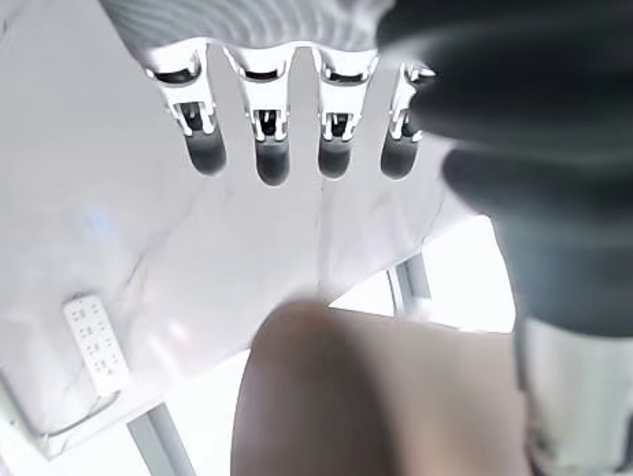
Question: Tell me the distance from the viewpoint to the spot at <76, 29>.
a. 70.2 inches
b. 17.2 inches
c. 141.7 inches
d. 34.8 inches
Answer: d.

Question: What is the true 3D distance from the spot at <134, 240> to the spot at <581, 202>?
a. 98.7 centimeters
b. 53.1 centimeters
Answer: a.

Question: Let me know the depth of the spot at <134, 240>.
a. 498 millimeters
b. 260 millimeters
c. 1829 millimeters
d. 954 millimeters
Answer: d.

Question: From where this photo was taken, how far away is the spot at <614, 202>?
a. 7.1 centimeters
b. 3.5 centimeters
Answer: a.

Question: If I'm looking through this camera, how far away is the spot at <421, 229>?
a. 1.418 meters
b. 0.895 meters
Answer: a.

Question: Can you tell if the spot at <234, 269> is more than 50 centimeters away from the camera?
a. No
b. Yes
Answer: b.

